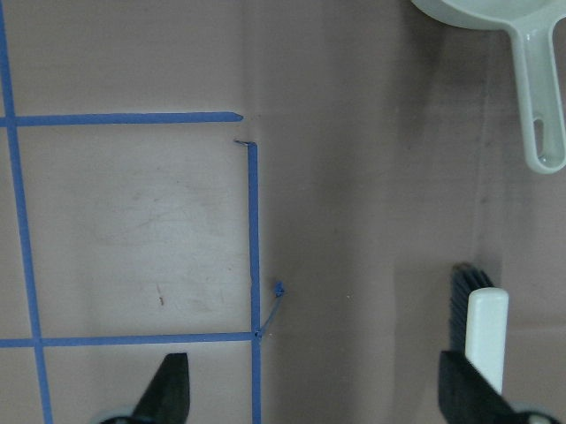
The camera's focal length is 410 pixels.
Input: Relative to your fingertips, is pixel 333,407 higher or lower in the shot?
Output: lower
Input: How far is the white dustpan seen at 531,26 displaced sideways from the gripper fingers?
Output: right: 7.9 in
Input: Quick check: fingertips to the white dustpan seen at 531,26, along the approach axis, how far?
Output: ~8.6 in
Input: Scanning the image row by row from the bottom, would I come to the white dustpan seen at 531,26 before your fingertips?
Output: no
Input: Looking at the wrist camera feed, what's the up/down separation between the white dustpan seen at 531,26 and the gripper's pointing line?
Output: up: 7.8 in
